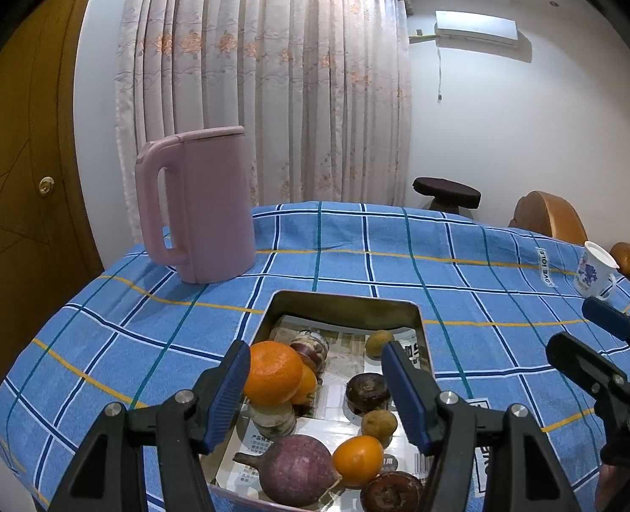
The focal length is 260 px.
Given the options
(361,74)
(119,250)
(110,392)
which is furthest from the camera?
(361,74)

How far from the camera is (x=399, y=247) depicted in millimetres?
427

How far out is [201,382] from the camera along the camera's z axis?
77 mm

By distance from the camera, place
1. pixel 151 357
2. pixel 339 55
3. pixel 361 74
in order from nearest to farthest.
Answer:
pixel 151 357 < pixel 339 55 < pixel 361 74

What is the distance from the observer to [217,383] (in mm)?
77

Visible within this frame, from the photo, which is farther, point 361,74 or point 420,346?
point 361,74

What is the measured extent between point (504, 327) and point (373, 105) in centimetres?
199.7

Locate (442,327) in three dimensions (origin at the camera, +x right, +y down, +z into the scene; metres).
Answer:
(0.151, 0.081, 0.271)

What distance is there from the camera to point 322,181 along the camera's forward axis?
144.8cm

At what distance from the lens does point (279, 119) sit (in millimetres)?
1131

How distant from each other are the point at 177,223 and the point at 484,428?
0.366 m

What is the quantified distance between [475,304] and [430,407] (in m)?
0.306

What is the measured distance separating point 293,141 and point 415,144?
1.676m

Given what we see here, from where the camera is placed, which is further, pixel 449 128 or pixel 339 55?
pixel 449 128

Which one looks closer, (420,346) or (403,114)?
(420,346)

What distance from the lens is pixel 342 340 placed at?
0.848 ft

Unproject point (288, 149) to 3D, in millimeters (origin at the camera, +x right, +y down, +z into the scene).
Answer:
(-130, -535, 1217)

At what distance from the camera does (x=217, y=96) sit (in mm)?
834

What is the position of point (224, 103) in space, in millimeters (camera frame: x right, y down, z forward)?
(-350, -608, 853)

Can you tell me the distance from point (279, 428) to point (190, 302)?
0.219 metres

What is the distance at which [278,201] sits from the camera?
1.323 m

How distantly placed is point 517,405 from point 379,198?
7.511ft

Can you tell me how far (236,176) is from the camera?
32.7 cm
